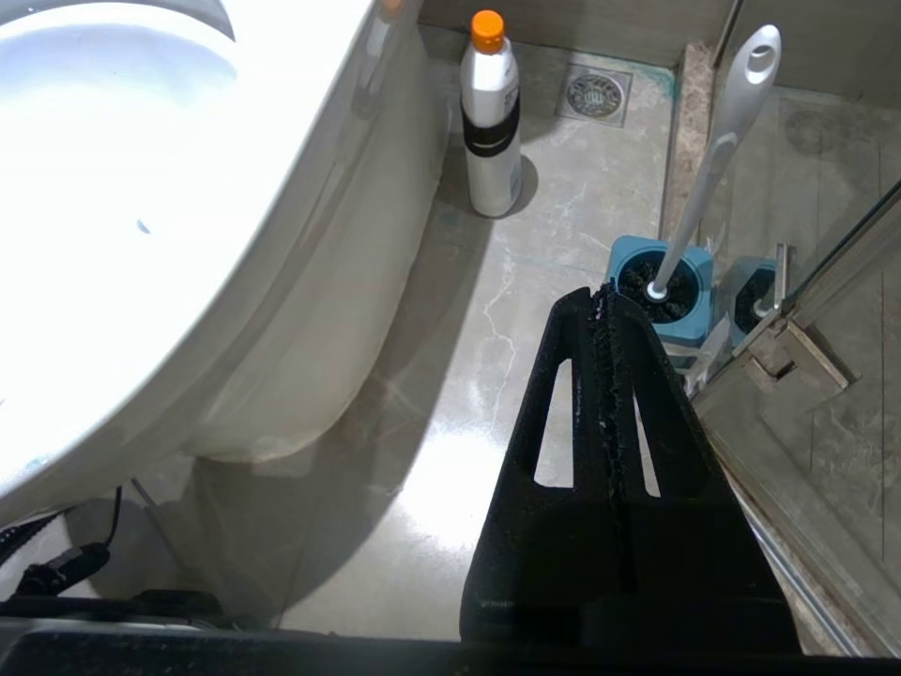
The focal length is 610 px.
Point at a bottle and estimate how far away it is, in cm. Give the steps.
Pixel: (489, 114)
Edge pixels: (462, 114), (520, 112)
Apparent size = √((520 - 462)² + (114 - 112)²) = 58 px
Actual size ≈ 6.4 cm
Distance = focal length × actual size / apparent size = 610 × 6.4 / 58 = 67.3 cm
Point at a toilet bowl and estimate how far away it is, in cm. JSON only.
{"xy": [120, 187], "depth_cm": 49.7}
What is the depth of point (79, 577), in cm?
50.7
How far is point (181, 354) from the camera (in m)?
0.33
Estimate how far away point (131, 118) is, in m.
0.51
